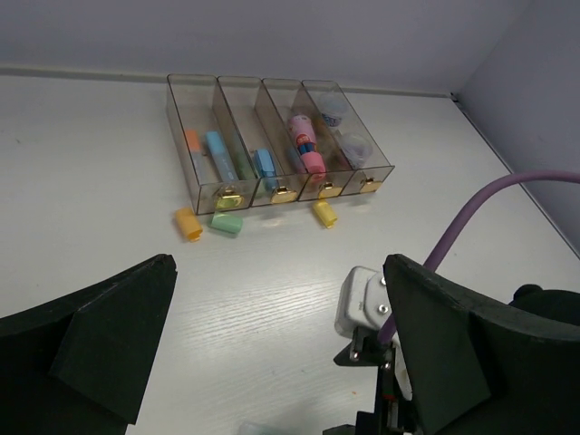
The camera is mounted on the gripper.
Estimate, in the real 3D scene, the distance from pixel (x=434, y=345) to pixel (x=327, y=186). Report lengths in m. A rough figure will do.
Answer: I'd say 0.44 m.
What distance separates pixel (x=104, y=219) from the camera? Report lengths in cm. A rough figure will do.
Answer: Looks like 43 cm.
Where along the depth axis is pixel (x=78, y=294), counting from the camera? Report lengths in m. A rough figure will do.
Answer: Maybe 0.10 m.
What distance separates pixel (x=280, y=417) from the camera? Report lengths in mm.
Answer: Roughly 371 mm from the viewpoint.
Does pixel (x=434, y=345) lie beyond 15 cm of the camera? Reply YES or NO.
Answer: NO
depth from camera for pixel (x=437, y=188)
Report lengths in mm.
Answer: About 678 mm.
